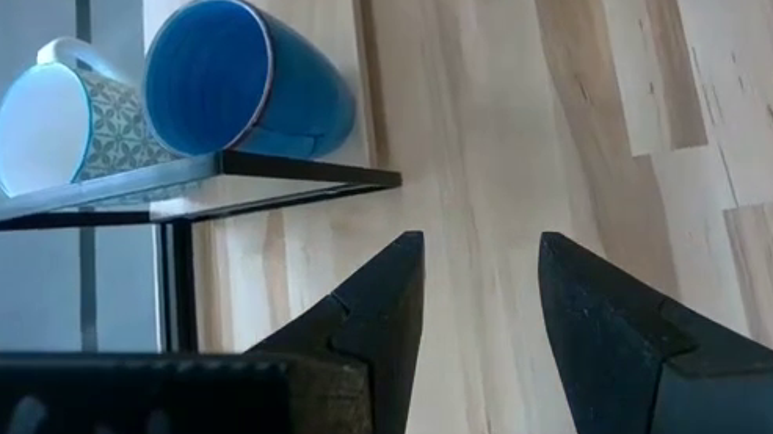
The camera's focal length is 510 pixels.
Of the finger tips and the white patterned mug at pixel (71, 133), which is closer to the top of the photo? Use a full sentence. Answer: The white patterned mug at pixel (71, 133) is closer to the top edge than the finger tips.
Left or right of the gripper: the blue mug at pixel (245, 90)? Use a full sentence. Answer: Measured against the claw, the blue mug at pixel (245, 90) lies left.
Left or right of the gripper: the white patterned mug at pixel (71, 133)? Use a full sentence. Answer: Measured against the claw, the white patterned mug at pixel (71, 133) lies left.
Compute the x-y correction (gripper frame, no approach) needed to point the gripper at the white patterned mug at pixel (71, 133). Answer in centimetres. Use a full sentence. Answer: The alignment correction needed for the white patterned mug at pixel (71, 133) in gripper coordinates is 22.0cm left and 2.4cm down.
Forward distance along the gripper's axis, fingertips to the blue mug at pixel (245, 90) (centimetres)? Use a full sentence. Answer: The forward offset of the blue mug at pixel (245, 90) from the gripper's fingertips along the approach axis is 21.8cm.
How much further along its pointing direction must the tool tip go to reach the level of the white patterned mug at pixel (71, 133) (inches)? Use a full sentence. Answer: Projected onto the approach axis, the distance from the fingertips to the white patterned mug at pixel (71, 133) comes to 6.9in.
